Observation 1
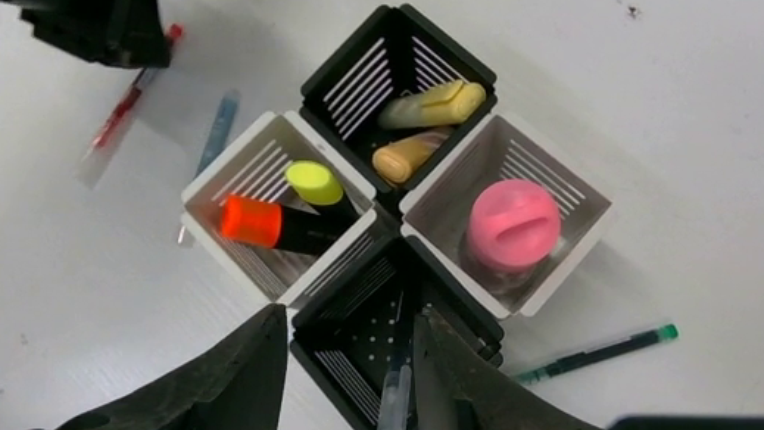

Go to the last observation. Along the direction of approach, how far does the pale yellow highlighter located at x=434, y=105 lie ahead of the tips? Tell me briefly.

About 7.3 in, forward only.

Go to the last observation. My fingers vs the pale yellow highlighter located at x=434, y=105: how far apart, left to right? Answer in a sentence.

It's 1.6 in right.

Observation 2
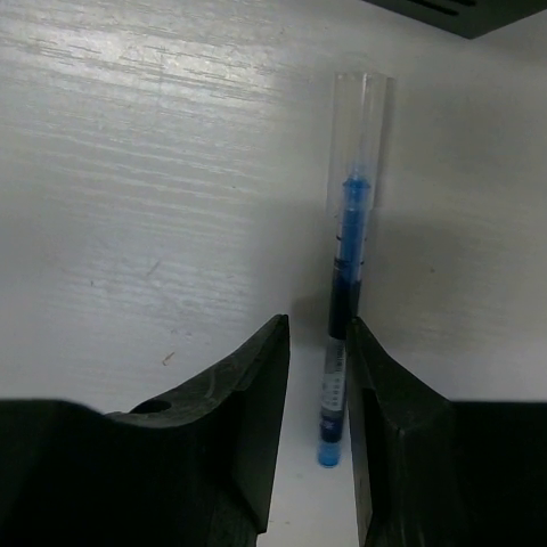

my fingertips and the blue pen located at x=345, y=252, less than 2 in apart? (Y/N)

Y

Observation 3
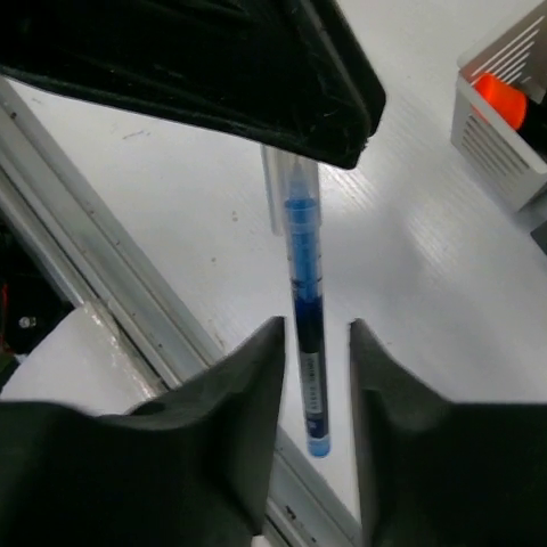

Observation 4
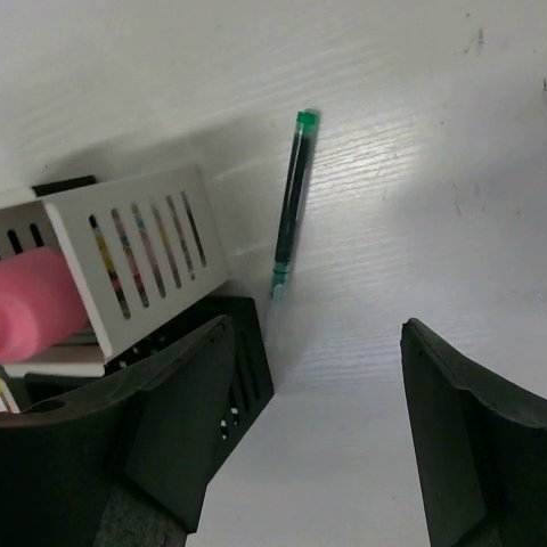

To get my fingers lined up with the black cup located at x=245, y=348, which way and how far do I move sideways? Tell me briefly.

Looks like 1.9 in left.

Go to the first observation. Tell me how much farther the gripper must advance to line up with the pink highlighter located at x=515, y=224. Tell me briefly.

3.7 in from the fingertips.

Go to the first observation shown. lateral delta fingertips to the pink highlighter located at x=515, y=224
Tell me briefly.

Looks like 2.8 in right.

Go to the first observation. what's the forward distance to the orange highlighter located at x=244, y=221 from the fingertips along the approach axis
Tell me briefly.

5.6 in from the fingertips.

